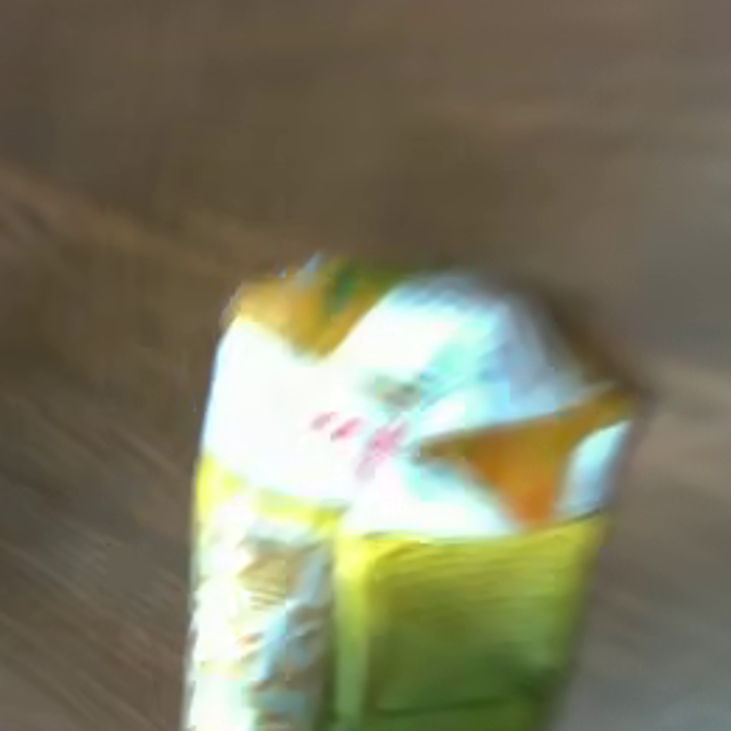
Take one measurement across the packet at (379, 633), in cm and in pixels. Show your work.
True span ≈ 6.3 cm
Endpoints: (194, 602), (567, 665)
Apparent span = √((567 - 194)² + (665 - 602)²) = 378 px
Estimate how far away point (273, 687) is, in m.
0.130
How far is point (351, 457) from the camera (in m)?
0.126
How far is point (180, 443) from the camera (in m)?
0.201
